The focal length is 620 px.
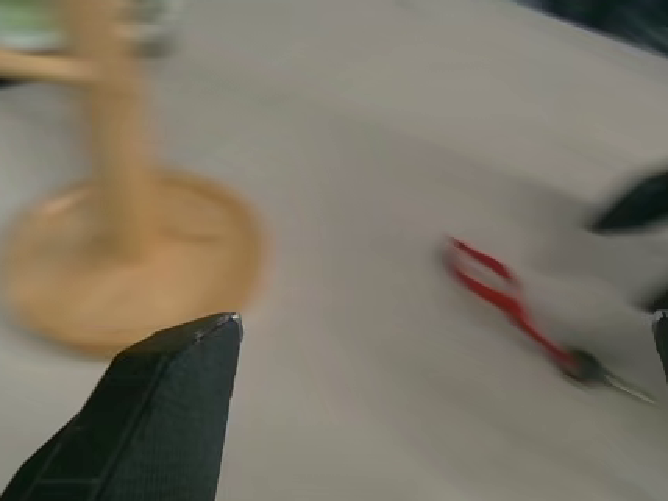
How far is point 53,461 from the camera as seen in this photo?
2.46 inches

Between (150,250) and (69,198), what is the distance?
0.06m

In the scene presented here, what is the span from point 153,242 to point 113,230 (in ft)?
0.06

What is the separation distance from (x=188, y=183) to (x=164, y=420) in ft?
0.99

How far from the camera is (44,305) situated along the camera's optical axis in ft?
0.98

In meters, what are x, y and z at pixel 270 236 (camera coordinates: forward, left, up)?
(0.345, 0.034, 0.007)

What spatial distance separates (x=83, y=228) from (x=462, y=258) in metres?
0.20

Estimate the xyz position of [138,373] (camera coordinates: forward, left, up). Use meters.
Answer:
(0.074, 0.023, -0.015)

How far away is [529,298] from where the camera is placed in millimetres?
318

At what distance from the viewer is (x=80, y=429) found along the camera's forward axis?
0.07 metres

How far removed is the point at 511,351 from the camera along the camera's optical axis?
0.29 m

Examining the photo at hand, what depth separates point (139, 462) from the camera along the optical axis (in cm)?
6.5

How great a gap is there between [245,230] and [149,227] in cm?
4.9

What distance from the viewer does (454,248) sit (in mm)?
343

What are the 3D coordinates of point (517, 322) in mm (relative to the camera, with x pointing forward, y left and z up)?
(303, -92, -36)

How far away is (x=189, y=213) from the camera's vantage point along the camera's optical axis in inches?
13.48

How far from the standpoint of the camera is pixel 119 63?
0.856 ft

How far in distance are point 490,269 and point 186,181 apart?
0.582 feet
